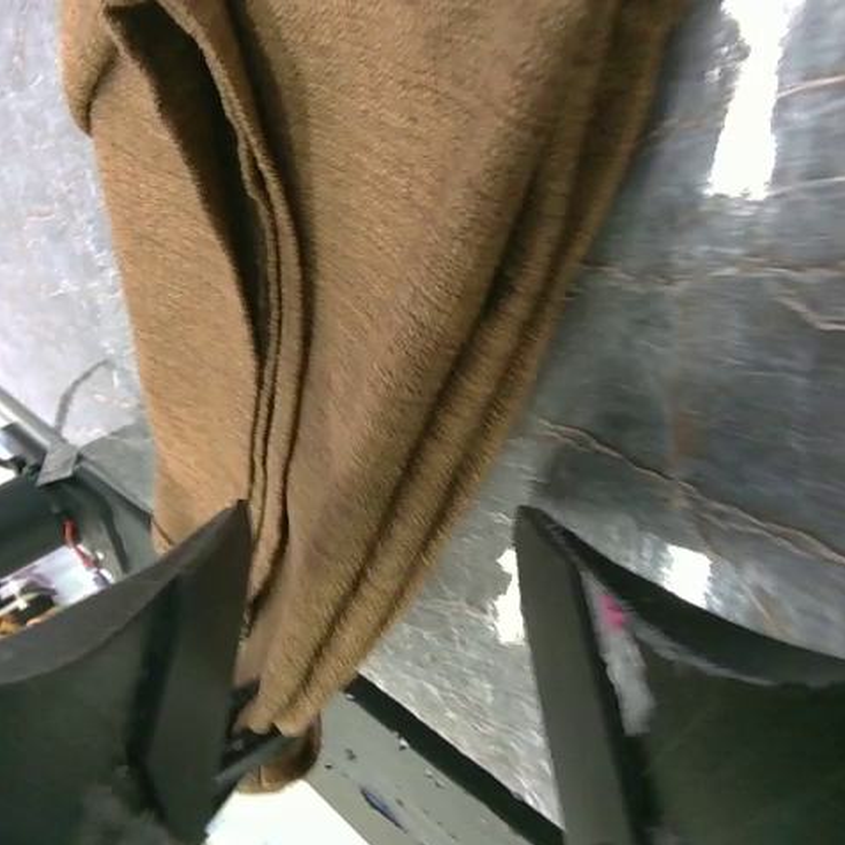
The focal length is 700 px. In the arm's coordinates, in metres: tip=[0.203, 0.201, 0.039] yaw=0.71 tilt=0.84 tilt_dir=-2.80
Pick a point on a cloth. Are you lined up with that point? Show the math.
Cloth: at (356, 190)
Spot straight below the gripper: (387, 520)
Error right in the picture ≈ -0.028 m
Error up in the picture ≈ 0.061 m
Picture right, in the arm's axes = (cos(yaw), sin(yaw)) = (cos(0.71), sin(0.71)) = (0.758, 0.652)
Picture up, in the arm's axes = (-sin(yaw), cos(yaw)) = (-0.652, 0.758)
Move = error right × picture right + error up × picture up = -0.028 × (0.758, 0.652) + 0.061 × (-0.652, 0.758) = (-0.061, 0.028) m
New position = tip + move = (0.203, 0.201) + (-0.061, 0.028) = (0.142, 0.229) m
Distance to move = √((-0.061)² + 0.028²) = 0.067 m
Lined up (within 0.02 m)? 0.067 ≥ 0.02, so no
